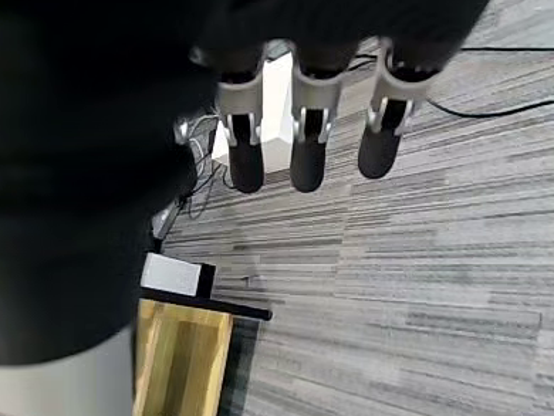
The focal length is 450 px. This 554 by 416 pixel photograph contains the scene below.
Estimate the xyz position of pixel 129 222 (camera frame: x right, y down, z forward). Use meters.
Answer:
(-0.019, 0.002, 0.058)

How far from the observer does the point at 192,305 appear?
86.2 cm

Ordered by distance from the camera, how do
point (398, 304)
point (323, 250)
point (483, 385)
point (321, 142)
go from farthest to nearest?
1. point (323, 250)
2. point (398, 304)
3. point (483, 385)
4. point (321, 142)

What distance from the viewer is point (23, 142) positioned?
0.044 metres

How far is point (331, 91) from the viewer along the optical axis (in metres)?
0.132

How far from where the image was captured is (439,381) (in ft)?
2.237

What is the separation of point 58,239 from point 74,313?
1.3 cm

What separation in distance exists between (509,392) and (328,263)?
387 mm

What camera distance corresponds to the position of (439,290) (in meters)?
0.731

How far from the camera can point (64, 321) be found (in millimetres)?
56

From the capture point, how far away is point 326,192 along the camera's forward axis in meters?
0.980

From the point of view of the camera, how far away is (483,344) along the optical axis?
65.8cm

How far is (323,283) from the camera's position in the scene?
907 mm

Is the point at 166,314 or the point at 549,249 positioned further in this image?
the point at 166,314

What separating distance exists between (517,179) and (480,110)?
142 mm

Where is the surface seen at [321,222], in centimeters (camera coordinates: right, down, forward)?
(9.4, 3.3, 96.4)

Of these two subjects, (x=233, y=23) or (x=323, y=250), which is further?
(x=323, y=250)

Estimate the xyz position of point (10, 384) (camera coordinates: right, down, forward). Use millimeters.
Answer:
(-39, 26, 59)

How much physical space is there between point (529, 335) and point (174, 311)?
28.40 inches

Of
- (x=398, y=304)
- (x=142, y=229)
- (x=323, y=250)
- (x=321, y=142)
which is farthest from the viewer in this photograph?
(x=323, y=250)

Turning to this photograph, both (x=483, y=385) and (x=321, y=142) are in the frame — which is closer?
(x=321, y=142)

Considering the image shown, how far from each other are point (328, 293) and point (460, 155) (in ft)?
1.084
